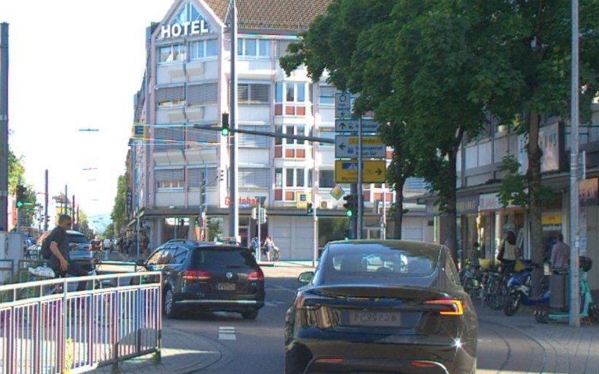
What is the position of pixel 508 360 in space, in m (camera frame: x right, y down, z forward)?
(2.63, 2.10, 15.41)

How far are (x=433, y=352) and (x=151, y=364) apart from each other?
378cm

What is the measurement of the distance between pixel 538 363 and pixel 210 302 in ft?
25.6

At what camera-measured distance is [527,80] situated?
26.7 m

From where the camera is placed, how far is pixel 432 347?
422 inches

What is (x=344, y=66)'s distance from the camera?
115 ft

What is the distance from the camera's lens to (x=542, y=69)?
2485 centimetres

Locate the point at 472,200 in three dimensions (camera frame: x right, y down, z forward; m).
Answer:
(5.90, 0.46, 41.83)

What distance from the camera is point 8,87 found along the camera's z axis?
97.1ft

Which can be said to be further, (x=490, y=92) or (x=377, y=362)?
(x=490, y=92)

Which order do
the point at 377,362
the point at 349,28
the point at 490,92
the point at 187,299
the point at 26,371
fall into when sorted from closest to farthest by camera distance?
the point at 26,371
the point at 377,362
the point at 187,299
the point at 490,92
the point at 349,28

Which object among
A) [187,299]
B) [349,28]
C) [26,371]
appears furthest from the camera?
[349,28]

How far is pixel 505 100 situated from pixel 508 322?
4.64 meters

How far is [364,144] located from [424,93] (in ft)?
67.6

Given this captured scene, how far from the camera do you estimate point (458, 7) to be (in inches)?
997

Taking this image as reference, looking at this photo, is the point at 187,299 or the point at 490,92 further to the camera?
the point at 490,92

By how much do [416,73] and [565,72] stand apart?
3.22 m

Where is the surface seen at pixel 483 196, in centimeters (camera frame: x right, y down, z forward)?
(606, 29, 4062)

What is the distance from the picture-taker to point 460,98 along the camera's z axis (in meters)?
29.1

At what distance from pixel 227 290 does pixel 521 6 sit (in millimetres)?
9676

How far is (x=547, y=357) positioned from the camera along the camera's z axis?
52.3 feet

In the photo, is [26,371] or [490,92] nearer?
[26,371]

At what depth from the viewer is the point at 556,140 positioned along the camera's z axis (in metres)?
33.6
